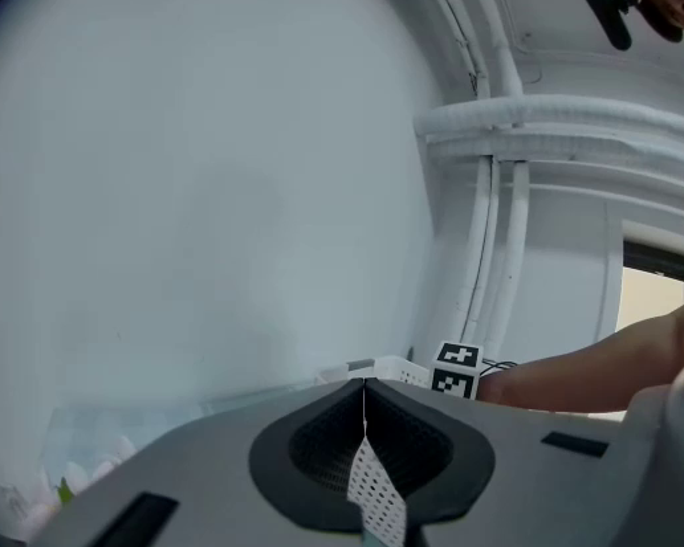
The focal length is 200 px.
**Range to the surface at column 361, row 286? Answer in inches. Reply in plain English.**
Relative to the camera, the surface at column 361, row 286 sits at a depth of 30.9 in.

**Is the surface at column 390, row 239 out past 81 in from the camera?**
Nope

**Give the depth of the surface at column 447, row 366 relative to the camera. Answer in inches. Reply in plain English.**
From where the picture was taken, the surface at column 447, row 366 is about 8.6 in away.

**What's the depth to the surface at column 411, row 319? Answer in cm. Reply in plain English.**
The range from the camera to the surface at column 411, row 319 is 114.8 cm.

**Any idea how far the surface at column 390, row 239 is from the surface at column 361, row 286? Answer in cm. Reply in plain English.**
The segment joining the surface at column 390, row 239 and the surface at column 361, row 286 has a length of 26.1 cm.

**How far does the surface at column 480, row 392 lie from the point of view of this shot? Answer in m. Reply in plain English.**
The depth of the surface at column 480, row 392 is 0.195 m.

